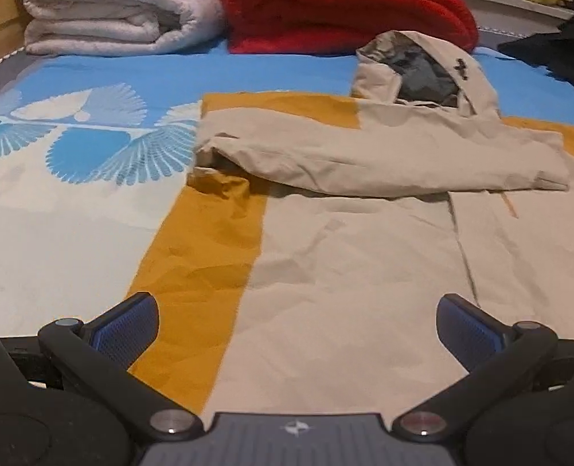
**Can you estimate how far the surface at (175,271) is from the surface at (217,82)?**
0.50 metres

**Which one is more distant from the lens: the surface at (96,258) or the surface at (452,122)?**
The surface at (452,122)

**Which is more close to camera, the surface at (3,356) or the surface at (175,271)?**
The surface at (3,356)

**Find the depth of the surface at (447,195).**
0.47 metres

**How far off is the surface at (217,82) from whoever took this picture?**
0.75 metres

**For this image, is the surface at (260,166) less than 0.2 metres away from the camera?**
No

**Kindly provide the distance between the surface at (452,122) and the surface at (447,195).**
0.16 metres

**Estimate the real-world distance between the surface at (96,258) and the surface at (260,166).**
0.20 metres

